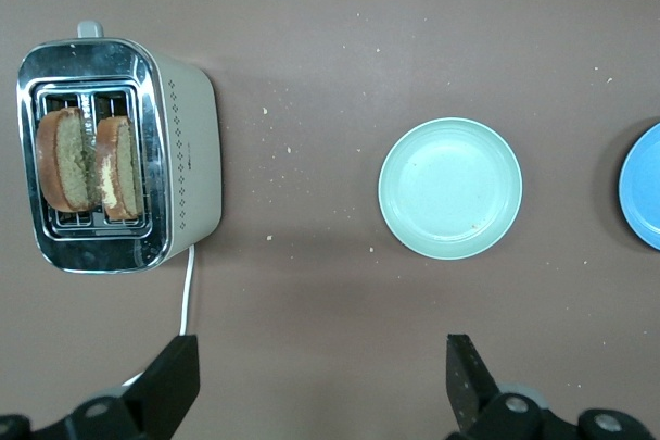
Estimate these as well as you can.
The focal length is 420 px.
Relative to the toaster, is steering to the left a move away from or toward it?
toward
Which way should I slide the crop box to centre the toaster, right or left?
left
